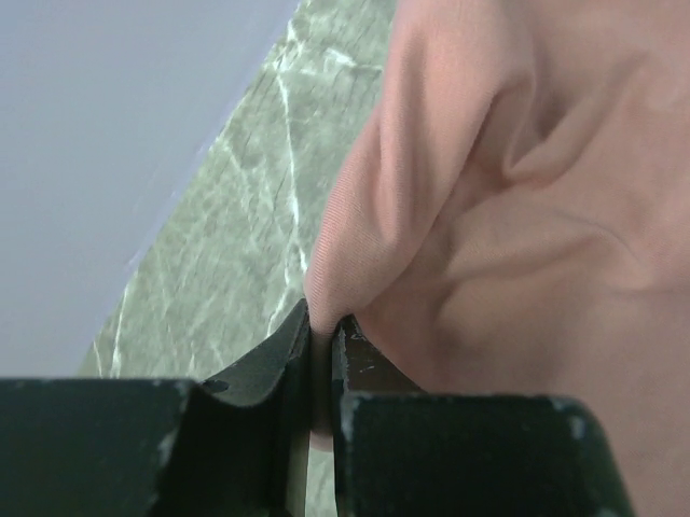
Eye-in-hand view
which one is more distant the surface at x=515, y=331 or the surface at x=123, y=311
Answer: The surface at x=123, y=311.
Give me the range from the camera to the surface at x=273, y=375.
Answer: Approx. 83 millimeters.
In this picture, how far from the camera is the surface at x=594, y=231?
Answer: Approx. 163 millimeters.
